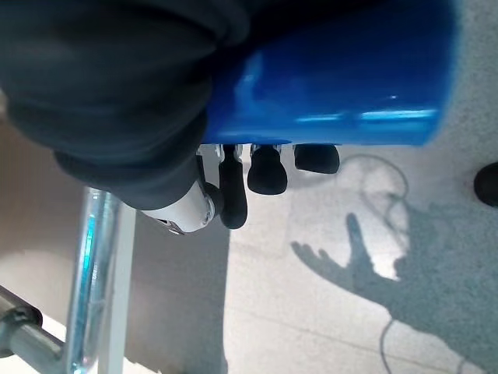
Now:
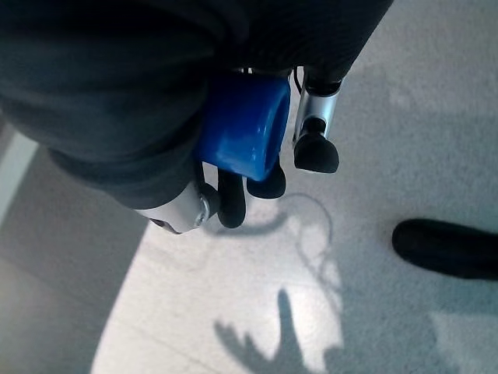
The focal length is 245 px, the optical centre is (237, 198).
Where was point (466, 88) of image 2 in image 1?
out of view
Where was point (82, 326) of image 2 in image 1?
[205, 317]
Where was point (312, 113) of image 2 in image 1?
moved
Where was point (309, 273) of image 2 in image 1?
[392, 239]
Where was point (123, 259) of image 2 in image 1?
[220, 260]
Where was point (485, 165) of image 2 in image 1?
out of view
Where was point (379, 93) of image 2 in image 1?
hidden
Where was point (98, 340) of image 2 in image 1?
[220, 326]
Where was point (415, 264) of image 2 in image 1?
out of view
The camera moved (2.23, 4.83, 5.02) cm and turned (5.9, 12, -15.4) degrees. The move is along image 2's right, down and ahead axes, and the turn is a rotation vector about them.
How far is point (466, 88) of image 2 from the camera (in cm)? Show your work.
Match in image 1: out of view, so can't triangulate
Estimated depth ≈ 40.2 cm
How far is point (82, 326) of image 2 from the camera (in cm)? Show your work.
Match in image 1: (205, 317)
Lens distortion: small
With the camera's turn undone = (205, 317) rotated by (-5.9, -12, 15.4) degrees = (108, 337)
Shift in x = 108 − 82 = 26 px
Pixels from centre = 108 − 237 = -129 px
Depth = (focal length × move right − pixels from centre × move ahead) / shift = (245 × 2.23 − (-129) × 5.02) / 26 = (546.35 − (-647.58)) / 26 = 1193.93 / 26 = 45.9 cm
